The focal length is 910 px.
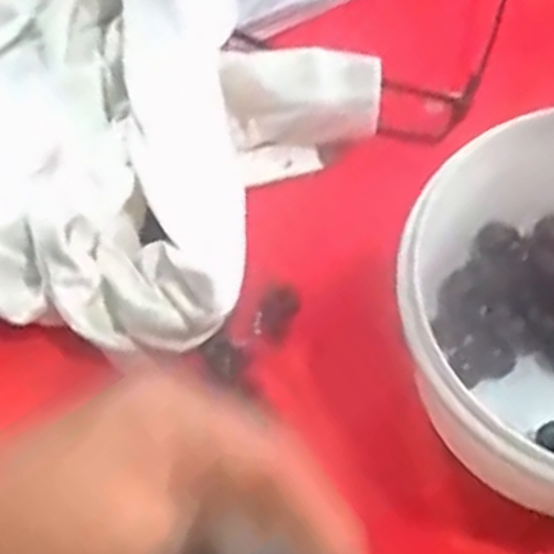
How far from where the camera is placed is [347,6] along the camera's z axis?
0.498 metres

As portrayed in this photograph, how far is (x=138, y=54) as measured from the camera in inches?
16.87

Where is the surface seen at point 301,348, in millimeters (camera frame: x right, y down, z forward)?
(11, 32, 399)

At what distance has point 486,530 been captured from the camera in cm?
35.4

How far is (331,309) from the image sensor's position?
0.407 meters

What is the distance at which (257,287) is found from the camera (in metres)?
0.407

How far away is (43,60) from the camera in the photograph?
1.492 feet

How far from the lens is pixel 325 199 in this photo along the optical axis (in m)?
0.434

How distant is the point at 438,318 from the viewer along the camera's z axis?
394 mm

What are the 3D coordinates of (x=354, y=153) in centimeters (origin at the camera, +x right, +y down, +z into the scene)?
(3.8, -5.8, 44.5)

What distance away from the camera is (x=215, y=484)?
240 millimetres
